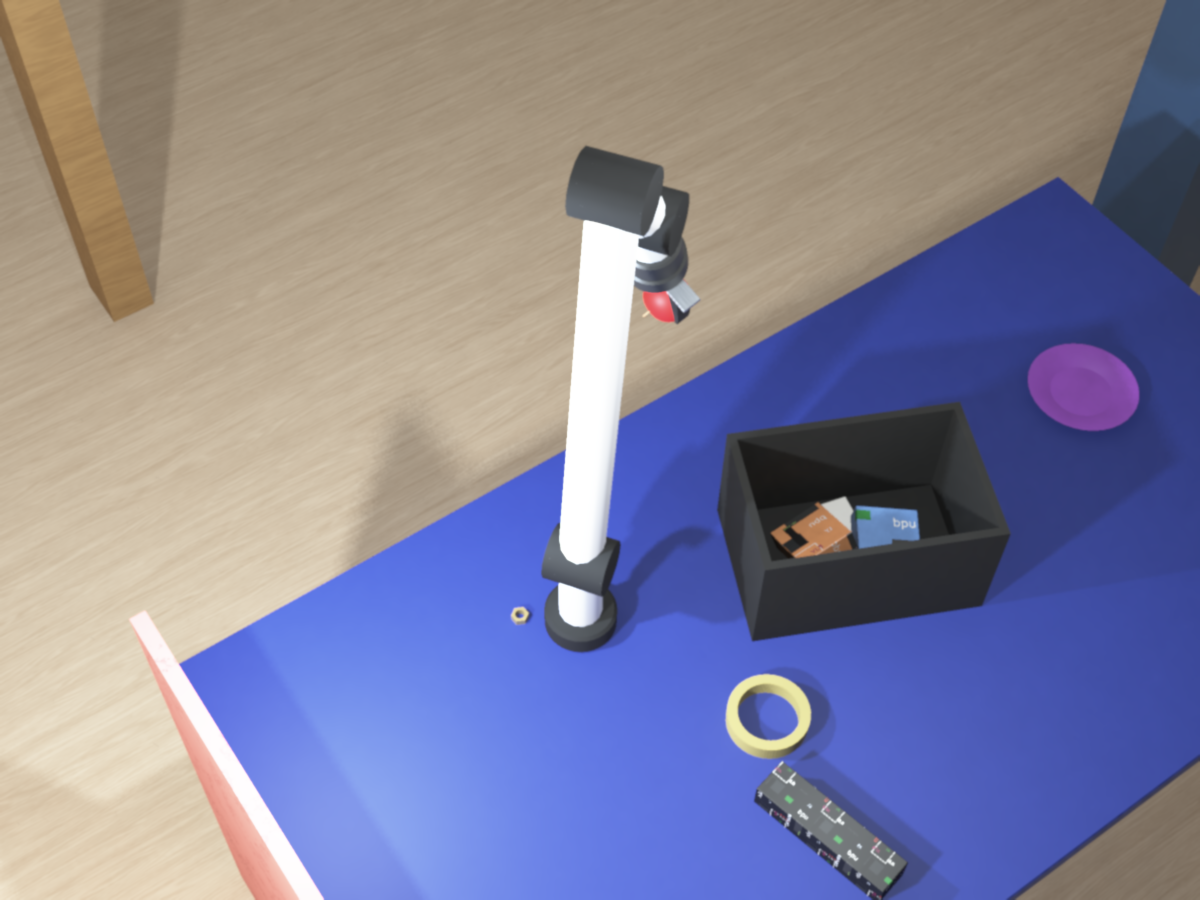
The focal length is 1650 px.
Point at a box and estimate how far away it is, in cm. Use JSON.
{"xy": [830, 832], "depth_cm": 187.7}
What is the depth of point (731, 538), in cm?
210.5
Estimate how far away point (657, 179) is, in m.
1.560
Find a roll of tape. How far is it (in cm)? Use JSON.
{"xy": [774, 688], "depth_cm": 201.1}
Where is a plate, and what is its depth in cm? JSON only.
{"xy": [1083, 387], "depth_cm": 230.1}
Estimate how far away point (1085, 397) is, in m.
2.291
